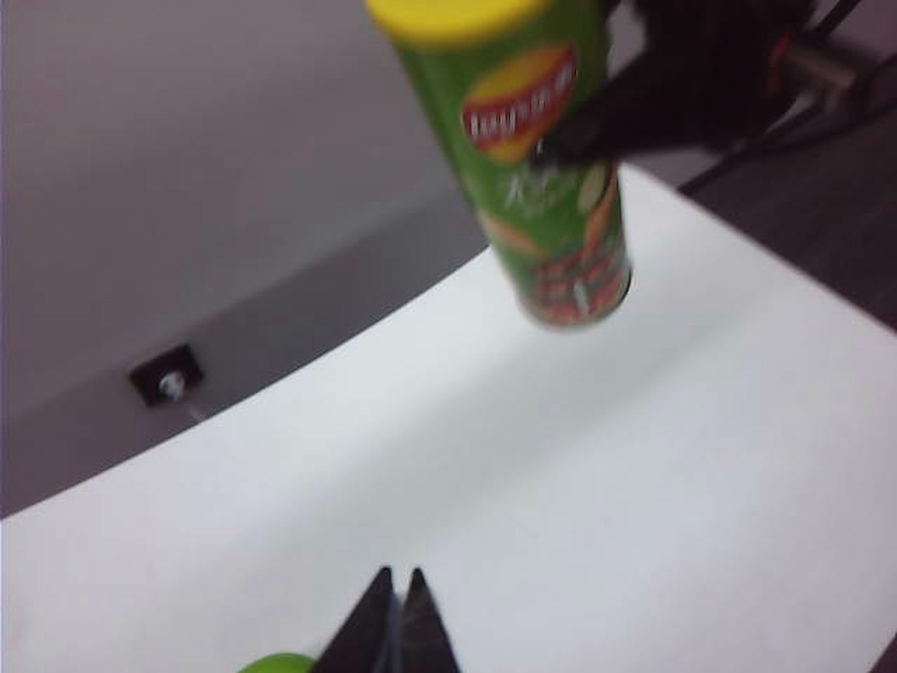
How far apart are the fingertips and the yellow lid? (Unit: mm) -> About 164 millimetres.
